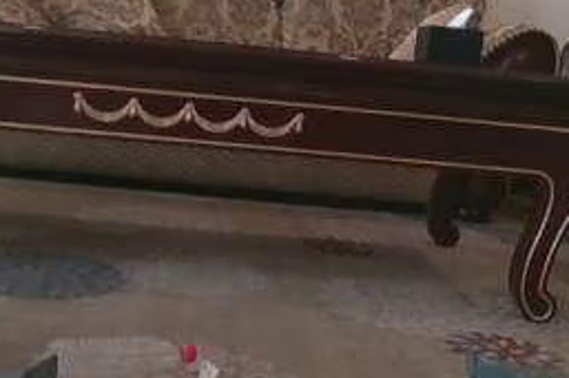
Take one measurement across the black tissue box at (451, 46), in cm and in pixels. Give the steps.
Real size ≈ 14.1 cm
Edges: (415, 46), (481, 46)
Size in the image = 481 - 415 = 66 px
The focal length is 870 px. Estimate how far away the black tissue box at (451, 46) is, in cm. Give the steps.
Depth = focal length · real size / size in the image = 870 · 14.1 / 66 = 185.9 cm
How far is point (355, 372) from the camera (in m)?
1.410
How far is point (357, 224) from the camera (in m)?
2.670
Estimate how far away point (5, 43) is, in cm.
167.0
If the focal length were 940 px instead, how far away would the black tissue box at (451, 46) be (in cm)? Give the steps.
Depth = focal length · real size / size in the image = 940 · 14.1 / 66 = 200.8 cm
